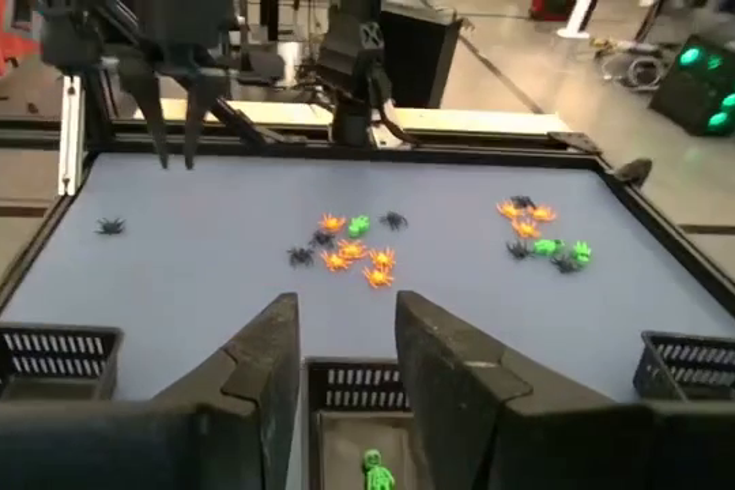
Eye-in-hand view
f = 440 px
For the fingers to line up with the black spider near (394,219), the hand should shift 9.6 centimeters to the right.
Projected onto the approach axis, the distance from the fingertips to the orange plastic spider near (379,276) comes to 31.7 centimeters.
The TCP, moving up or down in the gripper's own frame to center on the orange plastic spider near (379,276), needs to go 13.8 centimeters down.
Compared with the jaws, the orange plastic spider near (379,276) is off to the right.
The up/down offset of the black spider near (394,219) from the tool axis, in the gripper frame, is 10.5 centimeters down.
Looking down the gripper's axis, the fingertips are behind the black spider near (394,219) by 40.7 centimeters.
